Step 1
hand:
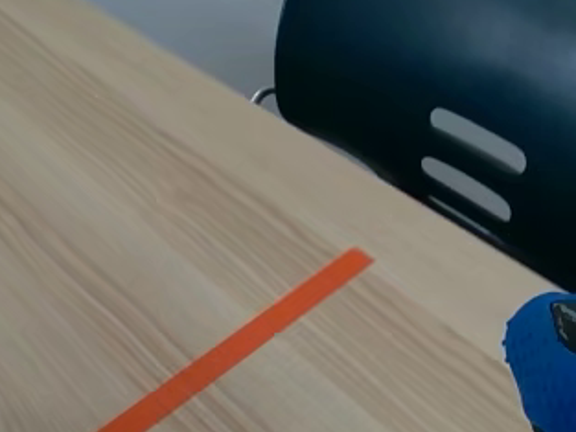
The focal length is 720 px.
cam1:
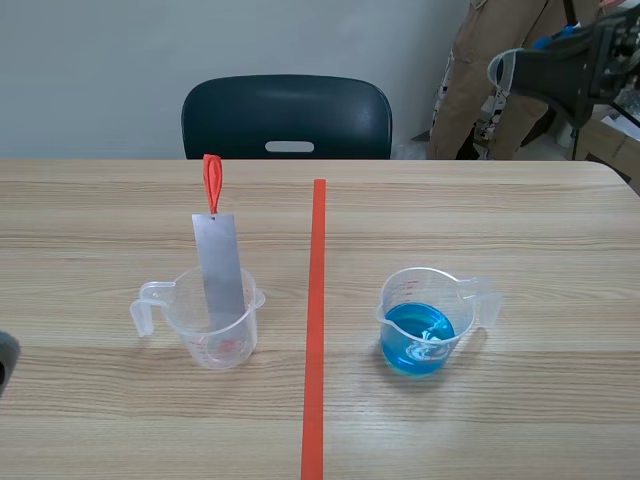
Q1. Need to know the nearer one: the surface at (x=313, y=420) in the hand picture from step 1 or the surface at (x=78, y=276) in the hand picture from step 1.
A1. surface at (x=313, y=420) in the hand picture from step 1

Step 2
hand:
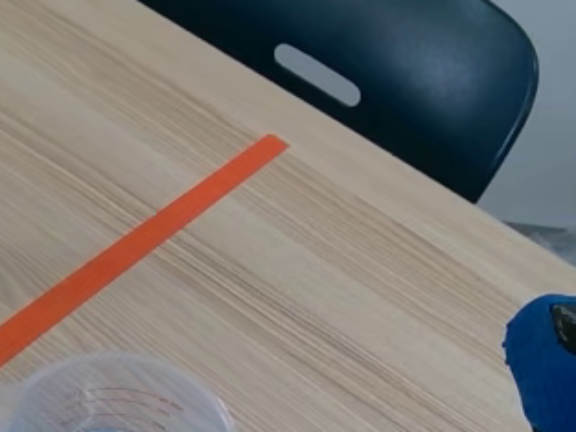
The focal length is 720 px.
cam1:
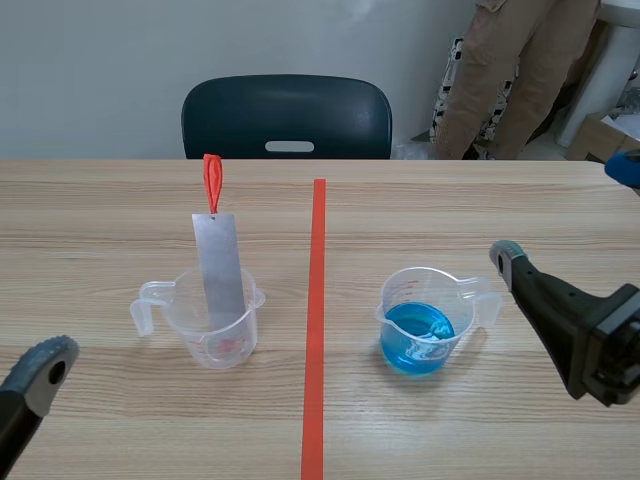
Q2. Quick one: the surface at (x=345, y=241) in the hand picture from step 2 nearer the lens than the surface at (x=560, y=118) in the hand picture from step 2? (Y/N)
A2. Y

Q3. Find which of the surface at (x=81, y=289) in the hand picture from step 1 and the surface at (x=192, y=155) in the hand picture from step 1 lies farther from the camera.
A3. surface at (x=192, y=155) in the hand picture from step 1

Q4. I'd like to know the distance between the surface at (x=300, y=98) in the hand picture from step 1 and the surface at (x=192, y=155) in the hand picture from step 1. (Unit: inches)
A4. 8

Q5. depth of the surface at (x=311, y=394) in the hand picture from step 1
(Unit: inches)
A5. 16

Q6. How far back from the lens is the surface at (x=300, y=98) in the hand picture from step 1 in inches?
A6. 30

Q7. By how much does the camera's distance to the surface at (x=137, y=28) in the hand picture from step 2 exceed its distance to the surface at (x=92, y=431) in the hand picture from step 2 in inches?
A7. 13

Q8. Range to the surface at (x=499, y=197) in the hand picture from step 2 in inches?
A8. 64

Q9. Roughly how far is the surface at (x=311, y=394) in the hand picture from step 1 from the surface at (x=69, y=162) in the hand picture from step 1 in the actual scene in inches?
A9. 12

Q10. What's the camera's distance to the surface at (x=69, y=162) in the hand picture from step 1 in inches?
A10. 23

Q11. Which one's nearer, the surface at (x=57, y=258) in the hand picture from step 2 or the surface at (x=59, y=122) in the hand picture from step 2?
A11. surface at (x=57, y=258) in the hand picture from step 2

